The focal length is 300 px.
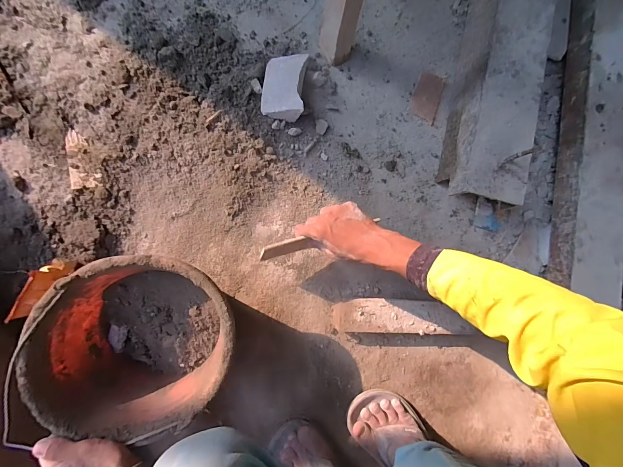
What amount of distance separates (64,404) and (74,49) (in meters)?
0.591

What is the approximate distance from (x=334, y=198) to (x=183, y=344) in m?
0.367

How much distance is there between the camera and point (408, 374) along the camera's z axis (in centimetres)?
61.1

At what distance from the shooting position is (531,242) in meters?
0.634

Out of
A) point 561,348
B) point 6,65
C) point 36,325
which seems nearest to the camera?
point 561,348

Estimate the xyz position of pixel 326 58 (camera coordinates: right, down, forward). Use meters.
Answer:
(0.032, -0.363, 0.613)

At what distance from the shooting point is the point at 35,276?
1.466ft

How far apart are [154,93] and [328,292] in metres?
0.498

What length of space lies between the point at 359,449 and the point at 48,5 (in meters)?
1.010

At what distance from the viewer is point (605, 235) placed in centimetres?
56.8

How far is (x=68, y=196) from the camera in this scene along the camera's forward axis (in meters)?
0.540

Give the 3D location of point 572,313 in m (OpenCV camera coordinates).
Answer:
(0.236, 0.072, 0.263)

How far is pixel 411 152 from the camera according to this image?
630 millimetres

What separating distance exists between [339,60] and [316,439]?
73.2cm

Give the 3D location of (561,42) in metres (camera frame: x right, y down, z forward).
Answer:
(0.571, -0.437, 0.654)

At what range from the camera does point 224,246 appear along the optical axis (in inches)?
22.56

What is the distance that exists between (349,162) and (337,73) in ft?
0.626

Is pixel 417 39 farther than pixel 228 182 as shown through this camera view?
Yes

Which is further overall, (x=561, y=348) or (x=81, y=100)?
(x=81, y=100)

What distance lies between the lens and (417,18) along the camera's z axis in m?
0.643

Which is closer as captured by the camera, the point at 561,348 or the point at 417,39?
the point at 561,348

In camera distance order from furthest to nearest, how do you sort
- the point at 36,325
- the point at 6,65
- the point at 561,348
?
the point at 6,65 > the point at 36,325 > the point at 561,348

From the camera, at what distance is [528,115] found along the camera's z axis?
53.7 cm
